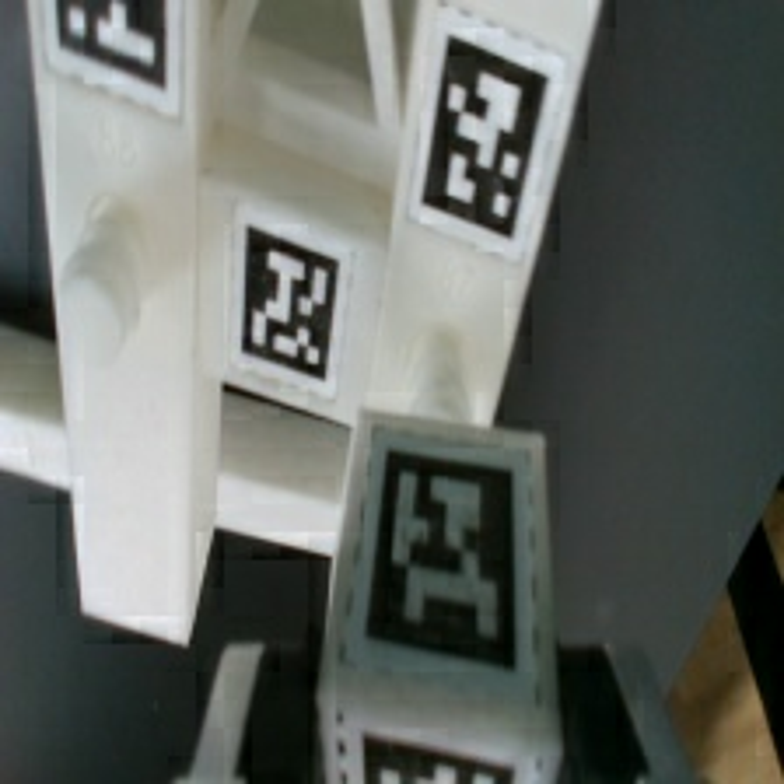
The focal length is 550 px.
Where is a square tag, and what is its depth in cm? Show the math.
Location: (131, 50)
Opposite edges: (50, 57), (180, 57)
Span in pixels = 180 − 50 = 130 px
Actual span ≈ 2.5 cm
Depth = focal length × actual span / span in pixels = 550 × 2.5 / 130 = 10.6 cm
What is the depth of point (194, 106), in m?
0.107
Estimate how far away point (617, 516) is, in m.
0.288
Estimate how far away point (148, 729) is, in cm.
36.9
